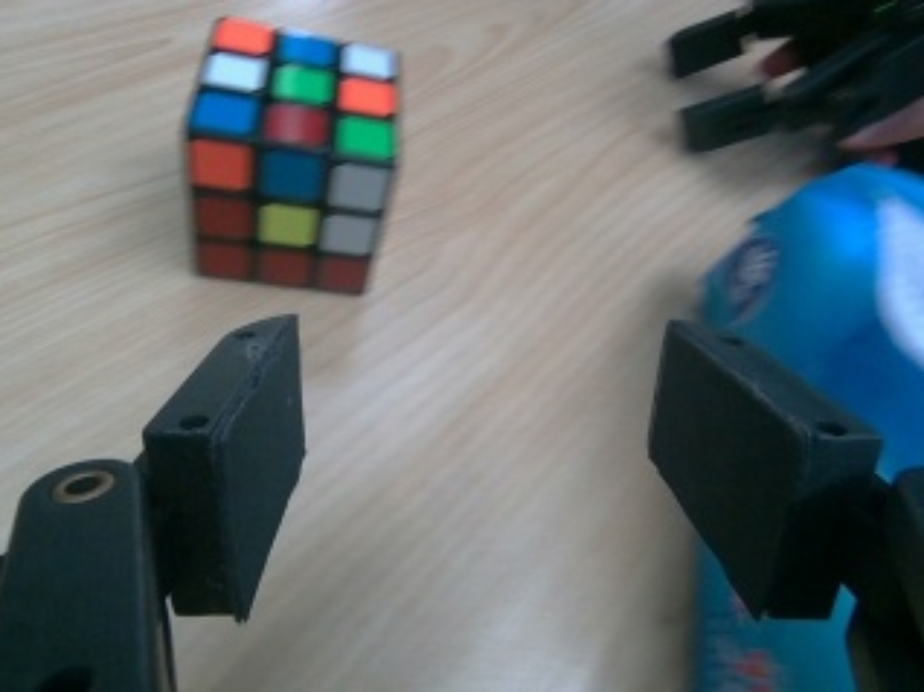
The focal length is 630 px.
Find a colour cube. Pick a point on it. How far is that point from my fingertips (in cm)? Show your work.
Where the fingertips would meet: pixel (475, 385), depth ≈ 11.4 cm
Colour cube: pixel (292, 126), depth ≈ 16.7 cm
Ahead = object depth - fingertip depth = 16.7 - 11.4 = 5.3 cm
Right of the fingertips ≈ -4.4 cm
Down from the fingertips ≈ -6.5 cm
Distance = √(ahead² + right² + down²) = √(5.3² + (-4.4)² + (-6.5)²) = 9.5 cm
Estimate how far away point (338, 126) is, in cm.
17.1
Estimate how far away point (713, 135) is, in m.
0.300
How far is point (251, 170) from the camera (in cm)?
16.8
